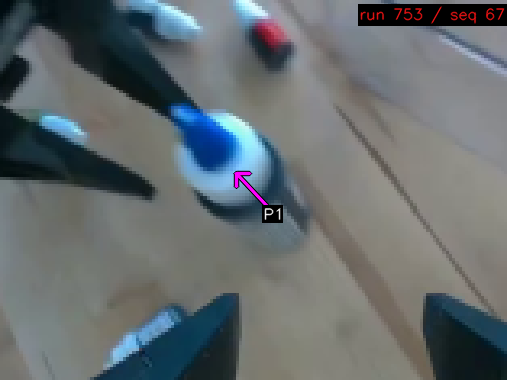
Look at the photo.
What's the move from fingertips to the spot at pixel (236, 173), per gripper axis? 3.0 centimeters left; 2.7 centimeters up; 4.4 centimeters forward
